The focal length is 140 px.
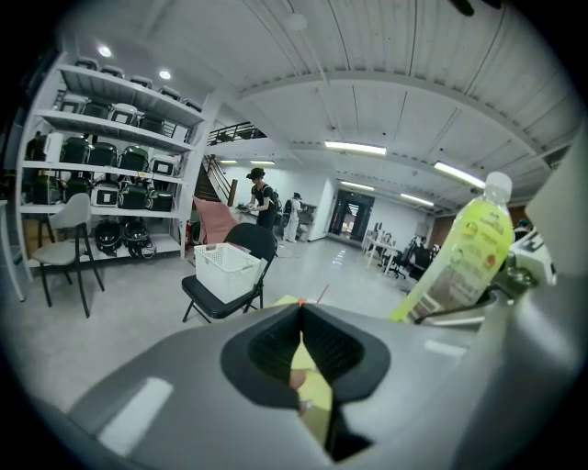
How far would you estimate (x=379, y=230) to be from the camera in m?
3.161

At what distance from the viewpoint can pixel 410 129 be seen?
1618 millimetres

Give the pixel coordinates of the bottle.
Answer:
[464, 252]

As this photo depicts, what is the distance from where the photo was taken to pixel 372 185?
14.620 feet

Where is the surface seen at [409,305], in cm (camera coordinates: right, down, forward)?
(10.2, 6.6, 9.9)

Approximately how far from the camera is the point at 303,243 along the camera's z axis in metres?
4.316

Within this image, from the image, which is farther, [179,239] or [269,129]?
[269,129]

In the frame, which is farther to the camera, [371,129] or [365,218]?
[365,218]

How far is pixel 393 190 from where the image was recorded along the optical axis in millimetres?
4174

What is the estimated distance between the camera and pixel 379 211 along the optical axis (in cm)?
470.1

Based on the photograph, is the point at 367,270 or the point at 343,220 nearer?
the point at 367,270

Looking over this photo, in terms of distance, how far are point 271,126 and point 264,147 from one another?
5.346ft

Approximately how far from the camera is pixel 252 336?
2.65 inches

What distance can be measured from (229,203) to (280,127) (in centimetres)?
300.8

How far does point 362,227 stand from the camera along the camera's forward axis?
501.3 centimetres

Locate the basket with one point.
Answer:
[225, 269]

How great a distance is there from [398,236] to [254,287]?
17.908 ft

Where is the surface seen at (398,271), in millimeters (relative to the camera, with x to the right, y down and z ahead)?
(2664, 997, 3174)

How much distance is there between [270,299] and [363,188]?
4945 mm
